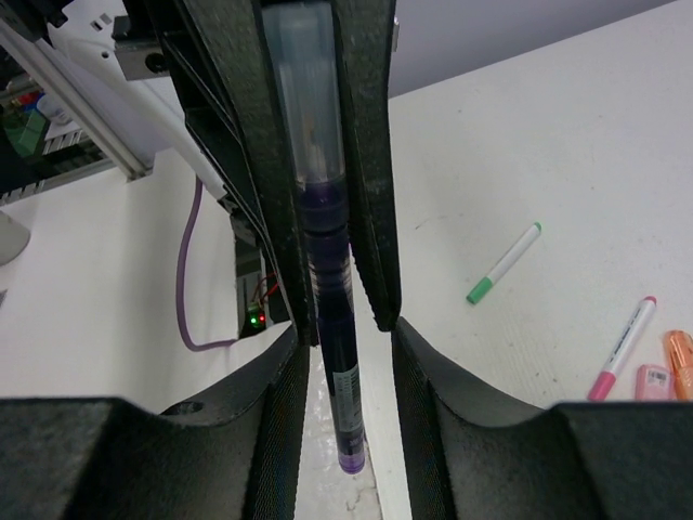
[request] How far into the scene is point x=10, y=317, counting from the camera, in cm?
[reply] I'd say 61.6 cm.
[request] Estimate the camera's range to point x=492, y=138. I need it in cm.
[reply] The camera is 57.7 cm from point x=492, y=138.
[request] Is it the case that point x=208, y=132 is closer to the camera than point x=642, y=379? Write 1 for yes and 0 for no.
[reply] 1
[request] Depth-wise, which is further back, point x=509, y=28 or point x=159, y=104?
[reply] Point x=509, y=28 is farther.
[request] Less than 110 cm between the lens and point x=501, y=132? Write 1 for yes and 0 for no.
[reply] 1
